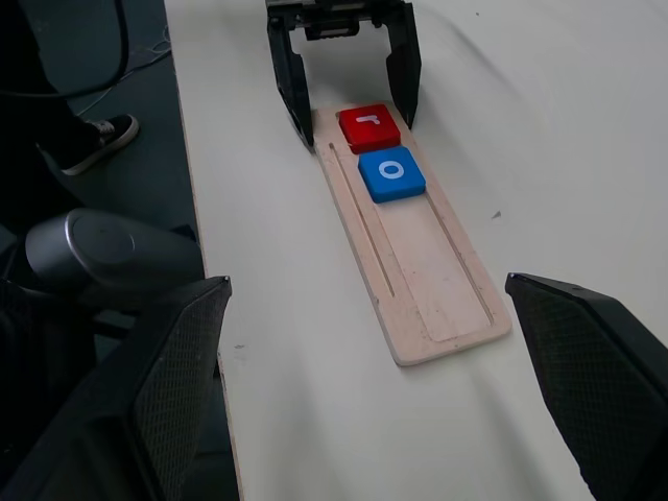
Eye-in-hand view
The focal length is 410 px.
If I drew a straight line from the point at (581,331) to the point at (323,401), how long would it be (cm)? Roughly is fine. Return JSON.
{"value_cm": 12}
Compared with the point at (193,71), is the point at (495,285) closer to the camera? Return JSON.
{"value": true}
Which has the lower depth value, the point at (581,331) or the point at (323,401)? Return JSON.
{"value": "point at (581,331)"}
What's the depth of the point at (480,28) in this frame (cm)? Roughly is fine. Return JSON.
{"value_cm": 31}
What depth does the camera see the point at (439,407) at (cm)? Roughly is fine. Return JSON.
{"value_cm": 17}
Tell me the distance between the camera and the point at (320,121). [cm] Roughly is fine. Return JSON.
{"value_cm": 25}
How far apart are the point at (193,71) and the point at (320,121) in real space, point to point (cm)? Roughly is fine. Return JSON.
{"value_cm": 11}
Report the point-to-point distance between the point at (480,28) and the point at (495,285). [cm] Roughly is fine. Return JSON.
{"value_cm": 22}
